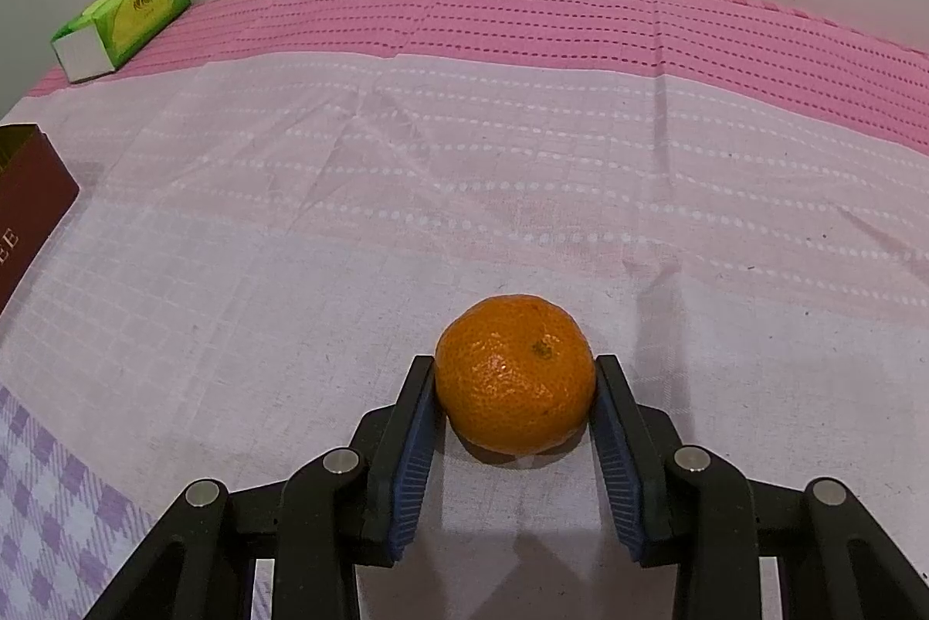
### Can I get the width of the orange located at x=514, y=364 (mm)?
about 37 mm

### Need to know the nearer one: the tissue box located at x=145, y=8 or the orange located at x=514, y=364.
the orange

### How far would I have to move to get from the orange located at x=514, y=364 to the tissue box located at x=145, y=8 in a straight line (mm)?
about 494 mm

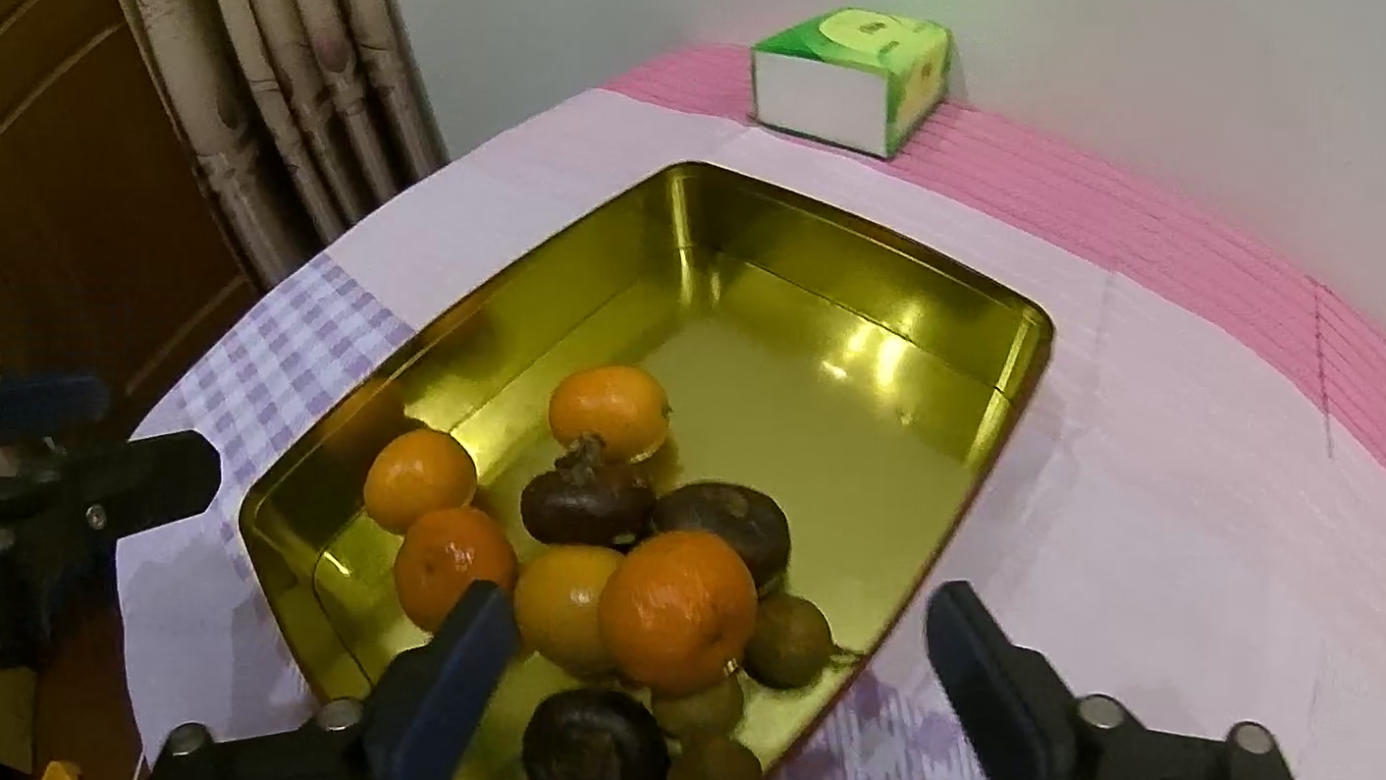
### Need to know the nearer one: the orange located at x=675, y=611 or the tissue box located at x=850, y=80.
the orange

### How far would I have to move to get from the tissue box located at x=850, y=80 to the gold metal tray located at x=845, y=372 in a straight line (mm)?
about 197 mm

